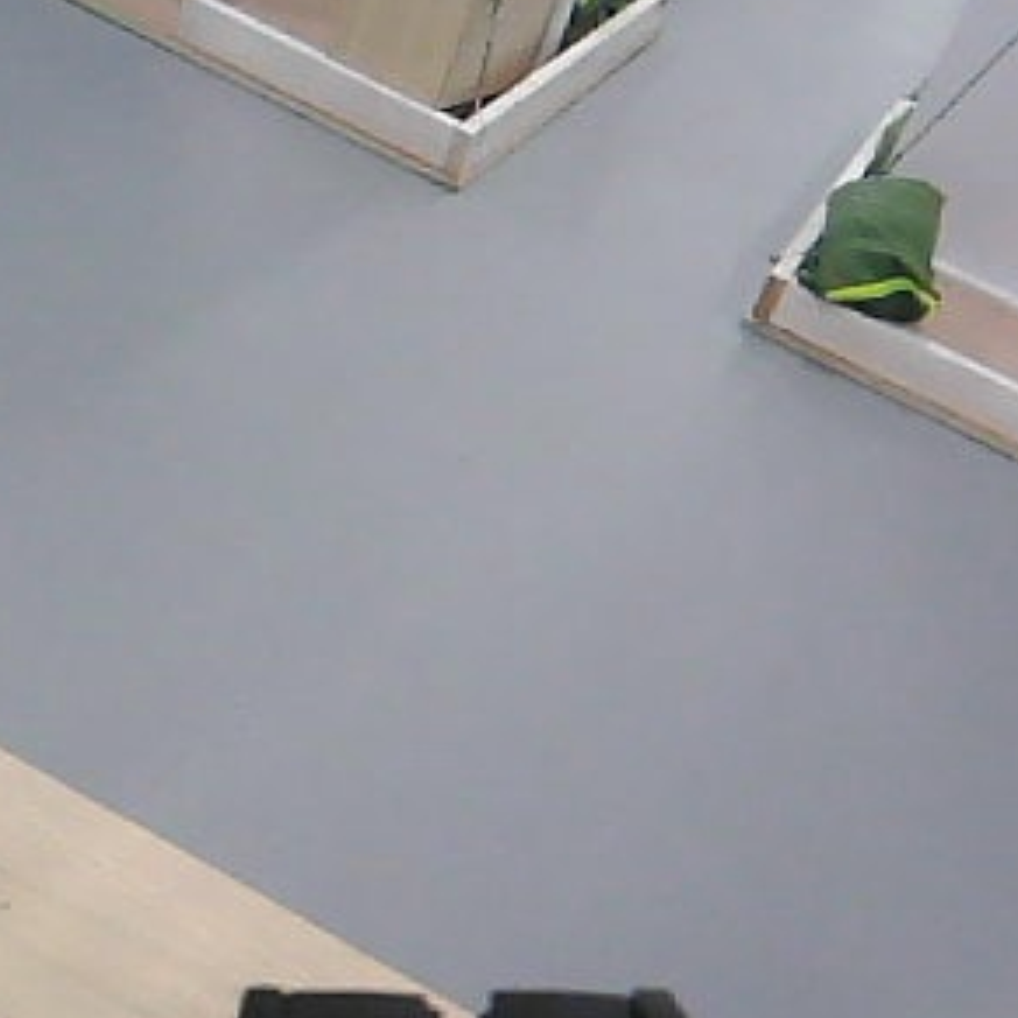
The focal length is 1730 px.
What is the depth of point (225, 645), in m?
1.762
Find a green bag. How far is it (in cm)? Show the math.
Pixel: (865, 260)
Endpoints: (814, 245), (936, 249)
Size in pixels = √((936 − 814)² + (249 − 245)²) = 122 px
True size ≈ 19.9 cm
Distance = focal length × true size / size in pixels = 1730 × 19.9 / 122 = 282.2 cm
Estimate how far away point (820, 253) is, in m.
2.750
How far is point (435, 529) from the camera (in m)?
2.045
